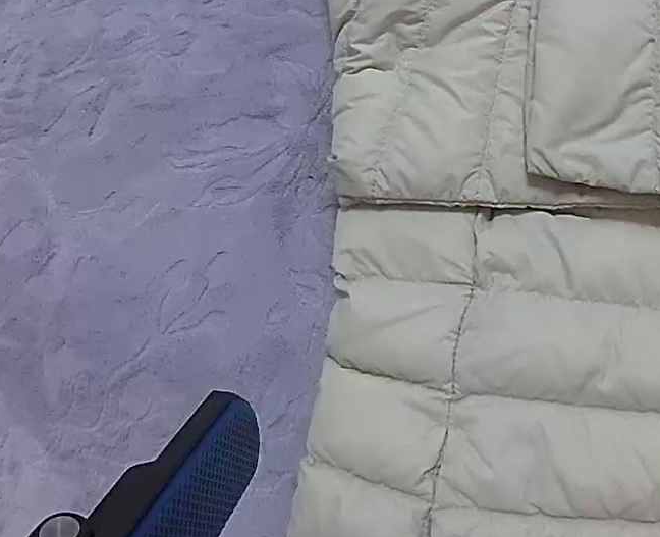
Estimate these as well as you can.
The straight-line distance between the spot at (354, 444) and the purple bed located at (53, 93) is 26.2 centimeters.
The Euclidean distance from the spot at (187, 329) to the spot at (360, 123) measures 12.0 centimeters.
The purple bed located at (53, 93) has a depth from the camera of 33.7 centimeters.
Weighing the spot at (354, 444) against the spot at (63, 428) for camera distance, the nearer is the spot at (354, 444).
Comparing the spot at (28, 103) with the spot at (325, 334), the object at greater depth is the spot at (28, 103).
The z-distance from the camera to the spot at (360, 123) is 26.1 centimeters.
